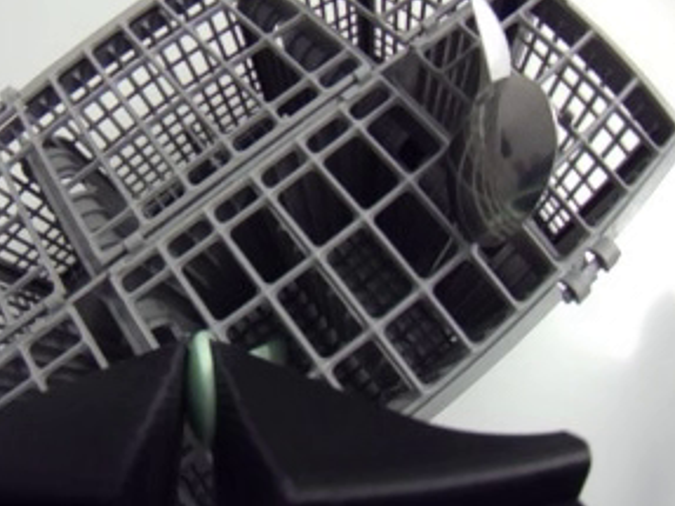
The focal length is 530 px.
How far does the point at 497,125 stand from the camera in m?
0.105

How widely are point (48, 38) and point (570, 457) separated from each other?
14.50 inches

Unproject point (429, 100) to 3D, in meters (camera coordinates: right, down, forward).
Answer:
(0.026, -0.039, 0.136)

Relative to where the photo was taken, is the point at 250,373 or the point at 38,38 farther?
the point at 38,38

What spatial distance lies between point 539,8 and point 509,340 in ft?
0.324

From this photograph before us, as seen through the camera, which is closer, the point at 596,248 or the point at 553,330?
the point at 596,248

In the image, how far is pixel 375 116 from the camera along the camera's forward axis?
5.23 inches

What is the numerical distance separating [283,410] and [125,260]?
0.073 meters

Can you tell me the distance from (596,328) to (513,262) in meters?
0.136

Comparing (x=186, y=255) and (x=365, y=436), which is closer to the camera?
(x=365, y=436)

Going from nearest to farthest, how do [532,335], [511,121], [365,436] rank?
1. [365,436]
2. [511,121]
3. [532,335]

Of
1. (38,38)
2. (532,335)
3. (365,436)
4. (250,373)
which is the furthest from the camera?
(38,38)

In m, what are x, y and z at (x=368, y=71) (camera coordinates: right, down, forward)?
(0.009, -0.047, 0.134)

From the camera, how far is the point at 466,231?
12.1cm

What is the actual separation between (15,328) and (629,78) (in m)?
0.184

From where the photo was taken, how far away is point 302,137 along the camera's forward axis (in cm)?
13.0

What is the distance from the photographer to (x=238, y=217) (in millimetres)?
127

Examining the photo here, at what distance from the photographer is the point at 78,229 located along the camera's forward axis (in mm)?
128

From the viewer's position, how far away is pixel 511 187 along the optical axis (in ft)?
0.353

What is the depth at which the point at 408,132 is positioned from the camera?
0.445 feet

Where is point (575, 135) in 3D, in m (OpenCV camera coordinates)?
(0.066, -0.030, 0.132)

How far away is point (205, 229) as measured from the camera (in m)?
0.129
